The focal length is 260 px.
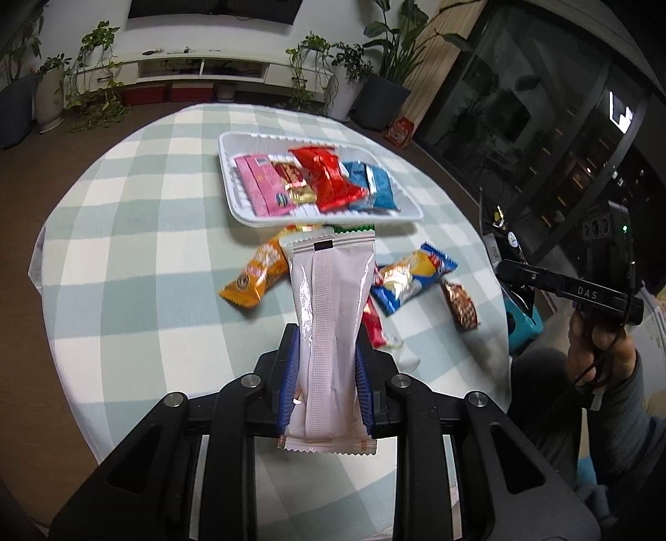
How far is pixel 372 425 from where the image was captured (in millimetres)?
68

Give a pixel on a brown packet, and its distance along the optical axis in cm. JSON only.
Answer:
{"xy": [460, 306], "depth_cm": 29.0}

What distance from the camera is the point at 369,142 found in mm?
545

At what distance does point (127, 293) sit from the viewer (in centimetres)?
16.8

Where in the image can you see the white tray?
(410, 212)

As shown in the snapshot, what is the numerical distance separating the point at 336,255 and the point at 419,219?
0.258m

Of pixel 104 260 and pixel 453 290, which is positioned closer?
pixel 104 260

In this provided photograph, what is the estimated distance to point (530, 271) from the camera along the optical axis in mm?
176

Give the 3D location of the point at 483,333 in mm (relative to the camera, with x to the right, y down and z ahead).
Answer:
(210, 89, 287)

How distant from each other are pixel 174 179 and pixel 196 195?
0.044 metres

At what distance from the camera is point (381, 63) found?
1.688 meters

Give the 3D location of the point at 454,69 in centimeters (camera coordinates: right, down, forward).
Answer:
(131.2, -200.0, 179.2)

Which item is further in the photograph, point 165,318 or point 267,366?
point 165,318

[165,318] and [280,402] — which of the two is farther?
[165,318]

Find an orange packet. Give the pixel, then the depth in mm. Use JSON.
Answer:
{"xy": [254, 277], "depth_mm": 201}

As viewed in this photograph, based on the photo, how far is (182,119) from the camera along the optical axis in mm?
353

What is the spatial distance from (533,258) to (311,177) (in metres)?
2.355

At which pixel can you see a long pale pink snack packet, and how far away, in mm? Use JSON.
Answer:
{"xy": [331, 316], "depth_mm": 114}

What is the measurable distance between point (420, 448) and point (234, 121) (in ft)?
1.652

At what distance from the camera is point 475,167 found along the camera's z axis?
2.168 m

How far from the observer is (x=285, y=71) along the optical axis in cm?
144.9
